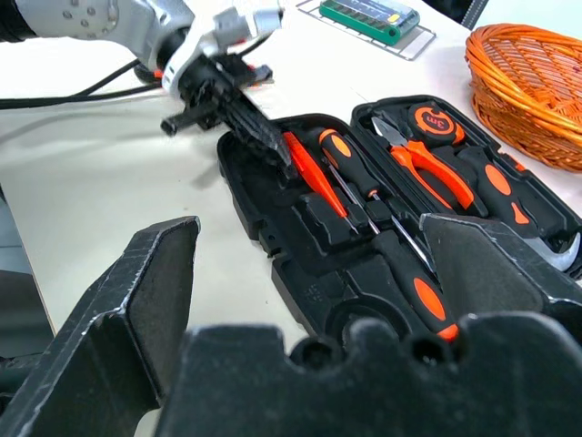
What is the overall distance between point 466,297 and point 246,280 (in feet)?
0.640

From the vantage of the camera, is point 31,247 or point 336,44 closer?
point 31,247

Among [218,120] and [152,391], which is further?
[218,120]

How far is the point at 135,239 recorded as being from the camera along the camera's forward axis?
0.243ft

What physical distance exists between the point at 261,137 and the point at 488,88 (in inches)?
10.36

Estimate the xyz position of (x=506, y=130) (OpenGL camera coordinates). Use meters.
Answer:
(0.248, 0.097, -0.404)

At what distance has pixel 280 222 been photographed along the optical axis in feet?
0.919

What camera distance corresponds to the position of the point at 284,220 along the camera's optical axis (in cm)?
28.2

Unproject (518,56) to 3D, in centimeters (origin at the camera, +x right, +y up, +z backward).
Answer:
(32.4, 22.3, -49.7)

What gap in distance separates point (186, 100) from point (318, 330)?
0.205 m

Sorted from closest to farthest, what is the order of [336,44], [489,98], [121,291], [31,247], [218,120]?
1. [121,291]
2. [31,247]
3. [218,120]
4. [489,98]
5. [336,44]

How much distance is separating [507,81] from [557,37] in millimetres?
189

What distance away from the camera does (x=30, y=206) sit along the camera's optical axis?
0.267m

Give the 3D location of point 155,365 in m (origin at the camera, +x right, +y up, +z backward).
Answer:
(-0.024, -0.027, -0.064)

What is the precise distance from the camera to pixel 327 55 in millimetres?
506

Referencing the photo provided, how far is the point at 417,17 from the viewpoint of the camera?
58.9cm

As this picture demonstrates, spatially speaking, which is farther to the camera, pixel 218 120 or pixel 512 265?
pixel 218 120

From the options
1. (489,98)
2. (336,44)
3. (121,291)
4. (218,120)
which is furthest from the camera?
(336,44)

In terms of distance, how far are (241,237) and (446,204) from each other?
17.7cm

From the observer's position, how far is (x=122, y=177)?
0.299 m

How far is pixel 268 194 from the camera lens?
11.66 inches

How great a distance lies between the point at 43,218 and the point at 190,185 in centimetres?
11.1

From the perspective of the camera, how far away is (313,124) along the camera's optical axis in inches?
13.93
